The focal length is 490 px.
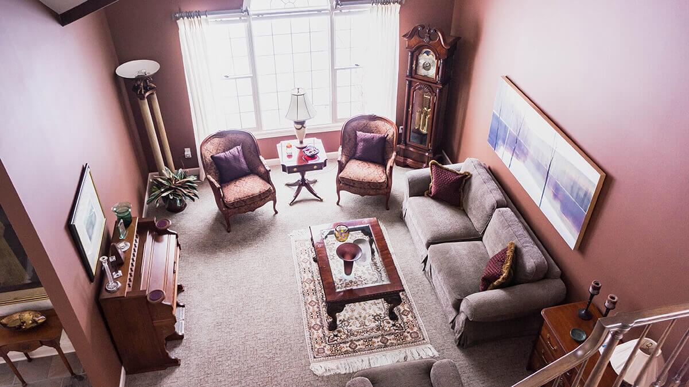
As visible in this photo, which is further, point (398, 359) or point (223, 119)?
point (223, 119)

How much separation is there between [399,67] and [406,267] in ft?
9.48

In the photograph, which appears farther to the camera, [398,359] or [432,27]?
[432,27]

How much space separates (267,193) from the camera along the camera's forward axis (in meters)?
5.95

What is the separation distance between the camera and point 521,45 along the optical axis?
4.95m

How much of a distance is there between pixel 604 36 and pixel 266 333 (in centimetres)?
382

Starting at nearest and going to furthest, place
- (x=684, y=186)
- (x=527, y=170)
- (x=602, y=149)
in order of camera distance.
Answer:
(x=684, y=186) < (x=602, y=149) < (x=527, y=170)

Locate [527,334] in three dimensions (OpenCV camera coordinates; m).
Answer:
(1.70, 1.31, 4.58)

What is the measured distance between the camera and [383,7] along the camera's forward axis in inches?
246

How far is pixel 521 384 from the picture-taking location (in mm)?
2057

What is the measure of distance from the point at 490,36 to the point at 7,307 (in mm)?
5357

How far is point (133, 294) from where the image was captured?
12.9 ft

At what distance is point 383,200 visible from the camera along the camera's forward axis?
6.43 meters

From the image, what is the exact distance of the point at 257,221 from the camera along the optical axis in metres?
6.12

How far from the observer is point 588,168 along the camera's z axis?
3.88 m

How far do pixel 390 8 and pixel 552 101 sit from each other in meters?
2.69

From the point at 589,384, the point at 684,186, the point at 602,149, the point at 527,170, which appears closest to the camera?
the point at 589,384

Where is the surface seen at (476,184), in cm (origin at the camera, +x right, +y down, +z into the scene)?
(144, -10, 539)

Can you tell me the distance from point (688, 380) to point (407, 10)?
17.2 ft

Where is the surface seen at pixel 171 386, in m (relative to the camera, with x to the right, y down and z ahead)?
(-1.48, 1.66, 4.23)

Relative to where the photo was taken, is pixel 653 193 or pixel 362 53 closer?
pixel 653 193

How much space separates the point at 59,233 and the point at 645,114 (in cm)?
408

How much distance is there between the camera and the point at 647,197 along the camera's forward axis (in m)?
3.38
